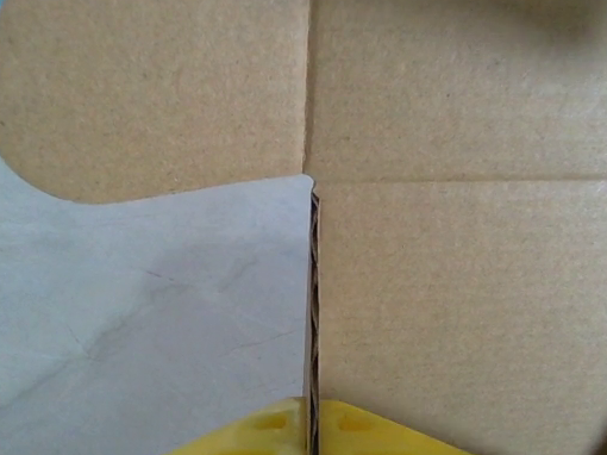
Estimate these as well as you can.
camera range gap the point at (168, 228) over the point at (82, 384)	10.1 cm.
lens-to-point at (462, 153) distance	8.0 cm.
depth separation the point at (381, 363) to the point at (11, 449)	9.6 cm.
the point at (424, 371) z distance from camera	10.7 cm.
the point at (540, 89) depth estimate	7.7 cm.
